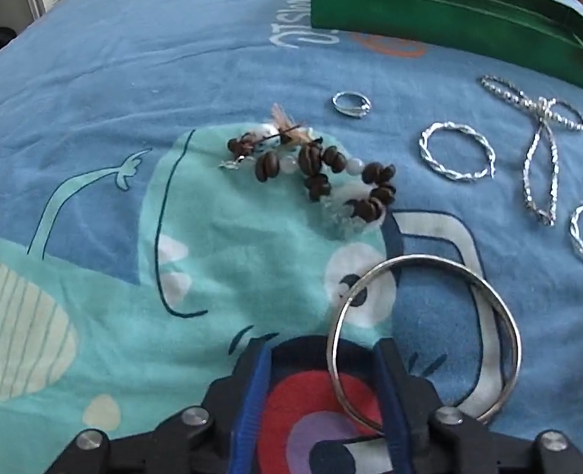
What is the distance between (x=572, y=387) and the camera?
0.095 metres

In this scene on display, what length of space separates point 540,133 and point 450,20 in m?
0.107

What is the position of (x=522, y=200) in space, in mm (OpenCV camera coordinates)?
(106, -18, 141)

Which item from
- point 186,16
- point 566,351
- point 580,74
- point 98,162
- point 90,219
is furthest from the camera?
point 186,16

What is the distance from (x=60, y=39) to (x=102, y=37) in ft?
0.378

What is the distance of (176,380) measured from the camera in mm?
112

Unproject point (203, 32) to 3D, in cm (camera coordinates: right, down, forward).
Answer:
(-7.3, -16.3, 25.1)

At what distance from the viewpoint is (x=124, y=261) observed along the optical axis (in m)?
0.137

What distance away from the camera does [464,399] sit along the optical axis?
0.101m

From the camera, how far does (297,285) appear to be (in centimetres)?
12.6

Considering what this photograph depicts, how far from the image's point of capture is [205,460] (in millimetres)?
62

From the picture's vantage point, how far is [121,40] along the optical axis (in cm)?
27.1

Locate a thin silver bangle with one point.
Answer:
(479, 295)

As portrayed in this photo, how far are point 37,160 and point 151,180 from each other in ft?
0.327

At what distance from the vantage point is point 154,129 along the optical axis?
18.0 cm

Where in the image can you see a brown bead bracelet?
(321, 177)

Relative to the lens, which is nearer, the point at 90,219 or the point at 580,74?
the point at 90,219

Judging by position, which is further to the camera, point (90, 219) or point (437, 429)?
point (90, 219)

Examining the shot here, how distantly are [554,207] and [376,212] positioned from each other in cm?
8.8
